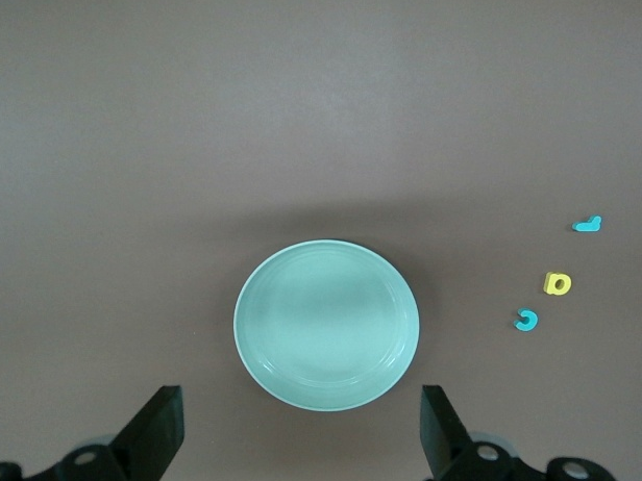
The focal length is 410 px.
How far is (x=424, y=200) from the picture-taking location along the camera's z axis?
42.2cm

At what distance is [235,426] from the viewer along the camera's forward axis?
1.598 feet

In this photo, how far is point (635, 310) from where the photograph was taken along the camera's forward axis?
1.450 feet

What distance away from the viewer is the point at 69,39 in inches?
15.67

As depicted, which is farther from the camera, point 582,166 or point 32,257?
point 32,257

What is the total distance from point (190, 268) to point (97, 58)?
229mm

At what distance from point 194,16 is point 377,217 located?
268 millimetres

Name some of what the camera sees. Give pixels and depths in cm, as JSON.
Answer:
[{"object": "green plate", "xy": [325, 325], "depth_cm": 45.1}]

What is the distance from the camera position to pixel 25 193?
0.432 metres

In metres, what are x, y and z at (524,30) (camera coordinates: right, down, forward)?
(0.197, -0.203, 0.385)

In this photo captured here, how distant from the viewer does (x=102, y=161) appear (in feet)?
1.387

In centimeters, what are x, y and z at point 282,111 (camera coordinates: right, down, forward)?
(-3.8, -13.0, 40.7)

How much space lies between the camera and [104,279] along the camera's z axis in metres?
0.451

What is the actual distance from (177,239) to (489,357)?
375 millimetres

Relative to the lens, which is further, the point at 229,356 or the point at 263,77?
the point at 229,356

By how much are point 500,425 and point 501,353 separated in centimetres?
9.5

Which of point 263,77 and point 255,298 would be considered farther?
point 255,298

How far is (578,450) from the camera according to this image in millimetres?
483
